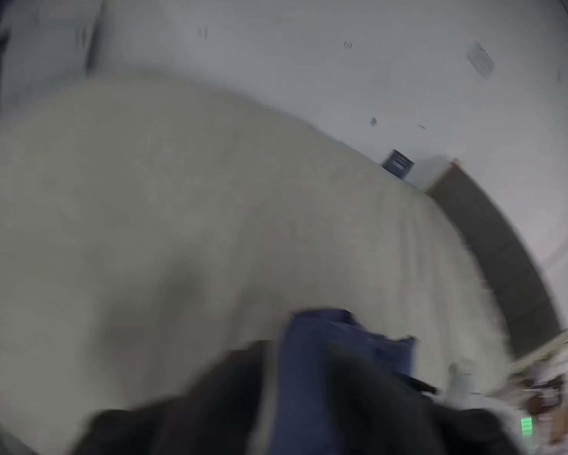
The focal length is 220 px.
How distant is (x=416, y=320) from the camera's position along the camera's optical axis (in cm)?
35.5

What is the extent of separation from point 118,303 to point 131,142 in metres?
0.283

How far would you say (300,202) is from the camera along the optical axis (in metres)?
0.399

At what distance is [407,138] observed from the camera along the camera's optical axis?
3.528 ft

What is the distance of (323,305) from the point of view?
0.889 feet

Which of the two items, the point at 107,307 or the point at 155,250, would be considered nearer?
the point at 107,307

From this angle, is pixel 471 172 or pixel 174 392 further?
pixel 471 172

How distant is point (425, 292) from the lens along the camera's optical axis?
43.3cm

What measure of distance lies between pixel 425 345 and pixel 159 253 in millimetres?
472

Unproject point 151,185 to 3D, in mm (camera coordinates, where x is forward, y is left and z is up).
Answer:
(264, 182, 62)

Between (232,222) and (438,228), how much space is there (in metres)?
0.925

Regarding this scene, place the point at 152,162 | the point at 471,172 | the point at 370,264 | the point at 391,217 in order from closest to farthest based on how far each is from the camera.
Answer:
the point at 152,162, the point at 370,264, the point at 391,217, the point at 471,172

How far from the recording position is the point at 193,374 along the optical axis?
0.490 feet

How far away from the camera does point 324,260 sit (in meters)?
0.329

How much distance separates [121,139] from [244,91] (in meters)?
0.801

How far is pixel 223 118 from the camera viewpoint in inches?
20.10

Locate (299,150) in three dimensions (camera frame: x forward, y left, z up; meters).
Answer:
(0.573, -0.040, 0.211)

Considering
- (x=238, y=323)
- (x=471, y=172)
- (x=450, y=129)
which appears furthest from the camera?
(x=471, y=172)

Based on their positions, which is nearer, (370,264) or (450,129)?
(370,264)

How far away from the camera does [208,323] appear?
18.8cm

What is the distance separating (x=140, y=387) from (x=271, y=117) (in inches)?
29.94

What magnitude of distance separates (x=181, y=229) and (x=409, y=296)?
43.6 cm

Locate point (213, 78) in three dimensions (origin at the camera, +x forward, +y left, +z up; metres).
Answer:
(0.867, 0.338, 0.720)
